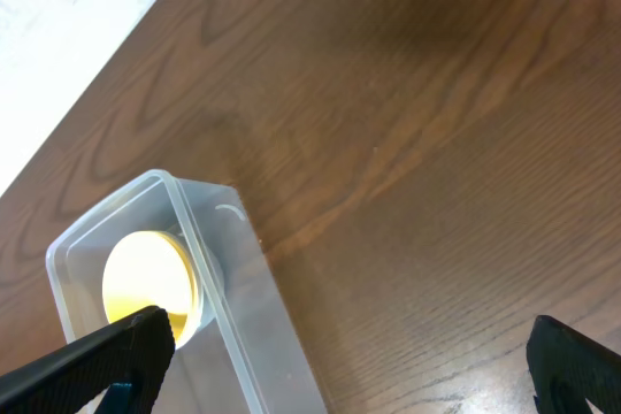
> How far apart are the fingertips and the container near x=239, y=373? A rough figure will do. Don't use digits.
twenty-one centimetres
